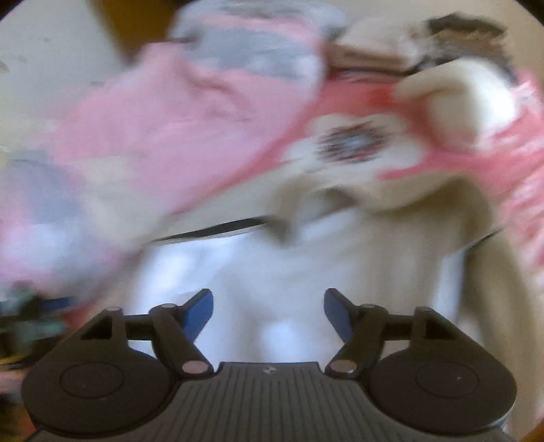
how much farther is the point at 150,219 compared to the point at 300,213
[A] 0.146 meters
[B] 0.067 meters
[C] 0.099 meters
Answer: [A] 0.146 meters
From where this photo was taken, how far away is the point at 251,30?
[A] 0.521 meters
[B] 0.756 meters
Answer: [A] 0.521 meters
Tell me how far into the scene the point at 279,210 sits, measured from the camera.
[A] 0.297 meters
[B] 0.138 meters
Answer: [A] 0.297 meters
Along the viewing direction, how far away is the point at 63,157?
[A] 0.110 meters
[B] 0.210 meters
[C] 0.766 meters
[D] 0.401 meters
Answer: [D] 0.401 meters
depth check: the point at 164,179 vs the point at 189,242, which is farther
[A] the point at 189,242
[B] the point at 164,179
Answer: [B] the point at 164,179
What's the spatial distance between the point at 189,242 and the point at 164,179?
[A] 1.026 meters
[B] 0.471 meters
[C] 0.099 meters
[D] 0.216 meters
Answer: [D] 0.216 meters
